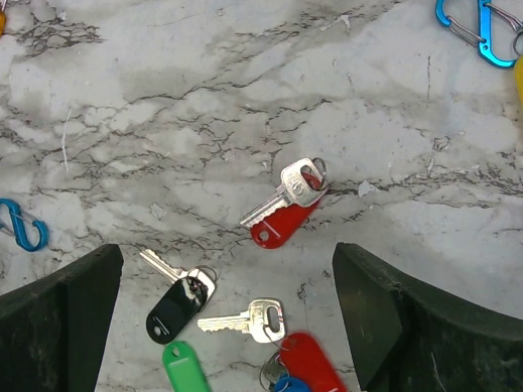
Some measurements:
From the camera's viewpoint, on which side of the black-tagged key at x=185, y=298 is the blue clip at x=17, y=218 located: left or right?
Left.
In a mirrored copy of the camera image, which side of the red-tagged key at x=306, y=362 would the blue clip appear on: left or right?
Right.
If tape were laid horizontally from the left edge of the picture, which would it reach using less tape, the black-tagged key at x=185, y=298 or the red-tagged key at x=306, y=362?
The black-tagged key.
